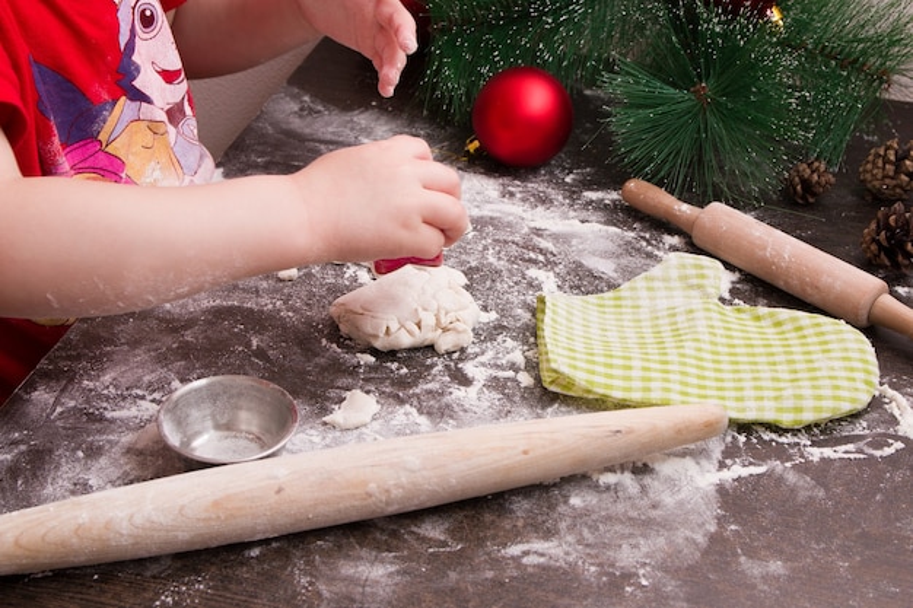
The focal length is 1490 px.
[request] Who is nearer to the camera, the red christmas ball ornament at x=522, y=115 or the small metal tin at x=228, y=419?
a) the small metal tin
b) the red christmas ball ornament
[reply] a
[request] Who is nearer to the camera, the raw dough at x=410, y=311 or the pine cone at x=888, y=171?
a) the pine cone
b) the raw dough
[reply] b
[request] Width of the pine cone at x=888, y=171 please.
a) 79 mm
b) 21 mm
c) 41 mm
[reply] c
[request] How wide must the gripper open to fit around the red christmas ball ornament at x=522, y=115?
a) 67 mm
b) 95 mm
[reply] a
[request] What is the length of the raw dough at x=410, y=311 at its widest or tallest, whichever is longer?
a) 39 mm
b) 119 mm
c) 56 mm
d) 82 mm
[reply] d
